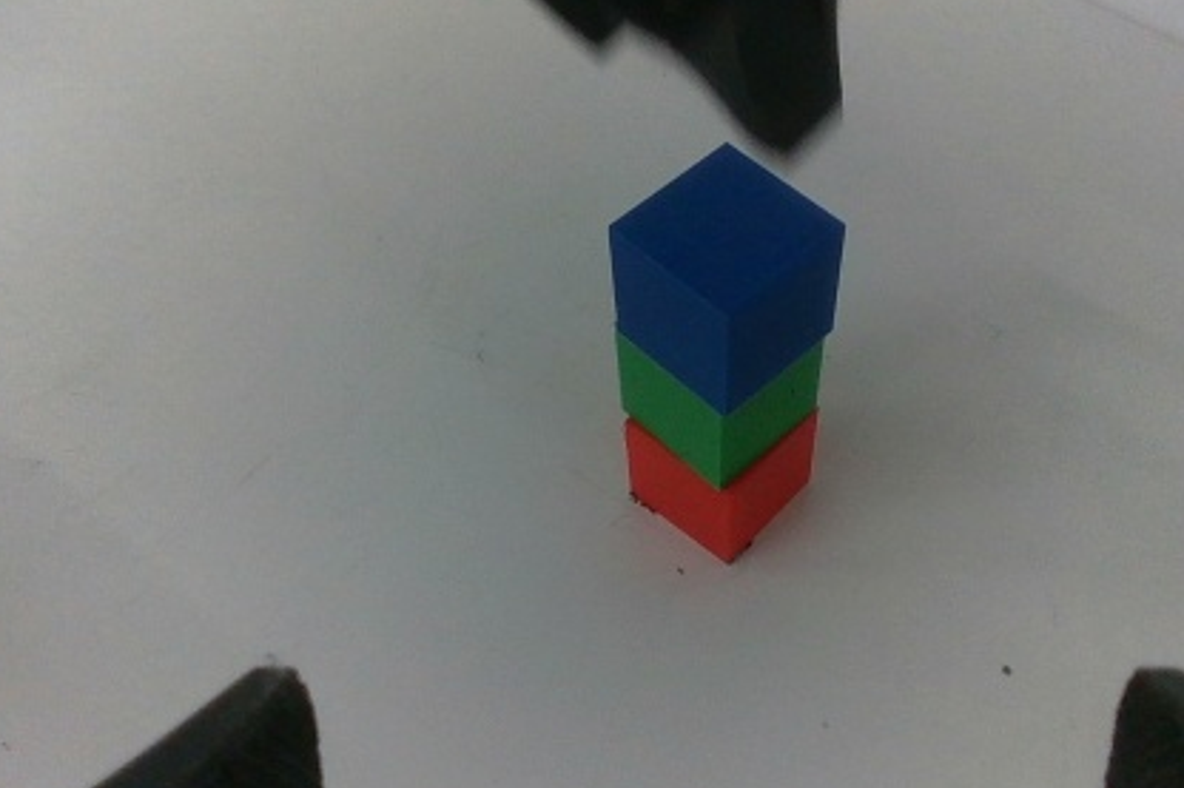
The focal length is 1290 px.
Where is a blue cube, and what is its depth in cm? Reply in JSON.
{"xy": [730, 246], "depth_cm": 36.7}
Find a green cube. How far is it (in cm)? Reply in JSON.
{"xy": [715, 439], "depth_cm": 40.6}
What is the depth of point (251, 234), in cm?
57.2
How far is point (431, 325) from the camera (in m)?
0.540
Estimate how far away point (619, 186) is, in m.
0.581
